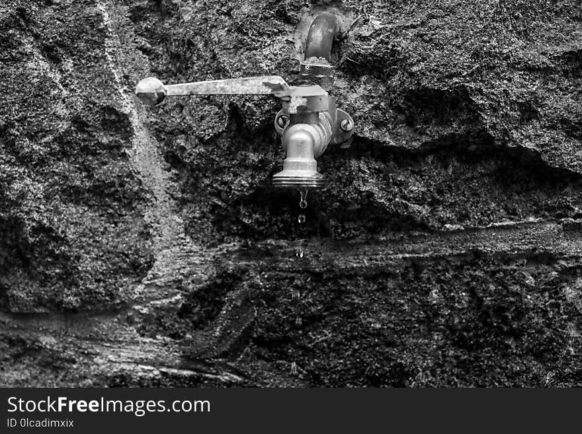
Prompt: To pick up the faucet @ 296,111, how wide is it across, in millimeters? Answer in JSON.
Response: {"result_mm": 136}

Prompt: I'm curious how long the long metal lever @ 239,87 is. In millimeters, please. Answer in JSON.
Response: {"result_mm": 119}

